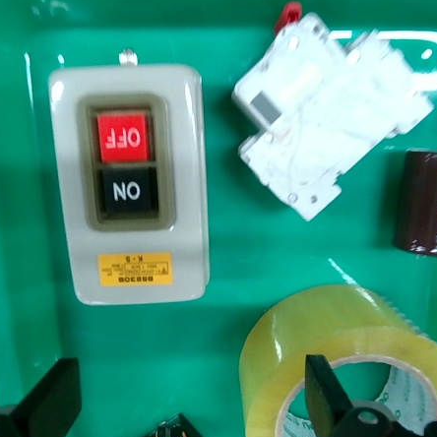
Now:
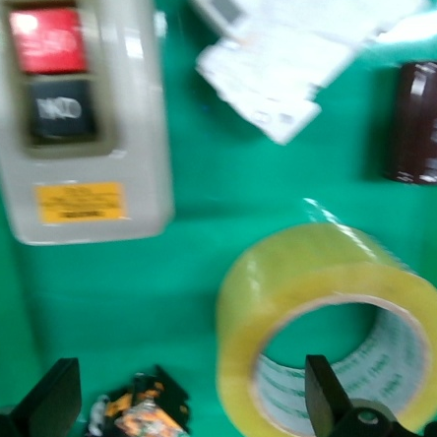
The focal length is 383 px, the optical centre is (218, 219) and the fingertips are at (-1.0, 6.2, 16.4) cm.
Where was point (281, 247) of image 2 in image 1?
[303, 306]
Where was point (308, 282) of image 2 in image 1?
[328, 341]
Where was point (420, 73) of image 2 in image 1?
[427, 163]
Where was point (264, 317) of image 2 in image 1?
[287, 373]
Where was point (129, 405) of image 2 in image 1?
out of view
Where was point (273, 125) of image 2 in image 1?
[301, 204]
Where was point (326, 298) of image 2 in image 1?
[345, 357]
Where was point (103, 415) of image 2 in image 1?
out of view
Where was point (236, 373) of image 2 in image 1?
[261, 426]
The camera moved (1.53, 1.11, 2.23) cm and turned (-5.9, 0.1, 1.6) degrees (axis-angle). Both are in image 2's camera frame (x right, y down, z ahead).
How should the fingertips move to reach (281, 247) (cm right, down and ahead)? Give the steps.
Same point in image 1: (303, 306)
Lens distortion: small
Corrected for the turn = (303, 306) rotated by (5.9, -0.1, -1.6) degrees = (303, 263)
Shift in x = 303 - 281 = 22 px
Pixels from centre = 303 - 218 = 85 px
Depth = (focal length · move right - pixels from centre · move ahead) / shift = (383 · 1.53 - 85 · 2.23) / 22 = (585.99 - 189.55) / 22 = 396.44 / 22 = 18.0 cm
Right of the camera = (x - centre x) · depth / focal length = (281 - 218) · 18.0 / 383 = 3.0 cm
Down from the camera = (y - centre y) · depth / focal length = (247 - 219) · 18.0 / 383 = 1.3 cm
From the fingertips = (right, down, depth) - fingertips = (3.0, 1.3, 18.0) - (-1.0, 6.2, 16.4) = (4.0, -4.9, 1.6) cm
Between the fingers? no
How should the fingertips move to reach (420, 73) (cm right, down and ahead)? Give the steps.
Same point in image 1: (427, 163)
Lens distortion: small
Corrected for the turn = (427, 163) rotated by (5.9, -0.1, -1.6) degrees = (428, 116)
Shift in y = 116 - 73 = 43 px
Pixels from centre = 116 - 219 = -103 px
Depth = (focal length · move down - pixels from centre · move ahead) / shift = (383 · 1.11 - (-103) · 2.23) / 43 = (425.13 - (-229.69)) / 43 = 654.82 / 43 = 15.2 cm
Right of the camera = (x - centre x) · depth / focal length = (420 - 218) · 15.2 / 383 = 8.0 cm
Down from the camera = (y - centre y) · depth / focal length = (73 - 219) · 15.2 / 383 = -5.8 cm
From the fingertips = (right, down, depth) - fingertips = (8.0, -5.8, 15.2) - (-1.0, 6.2, 16.4) = (9.0, -12.0, -1.2) cm
Between the fingers? no
